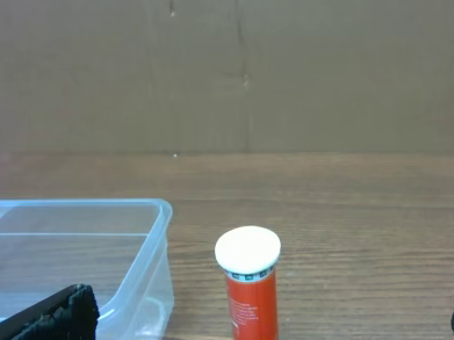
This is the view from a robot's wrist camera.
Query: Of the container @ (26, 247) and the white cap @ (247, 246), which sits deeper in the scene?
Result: The container, by depth.
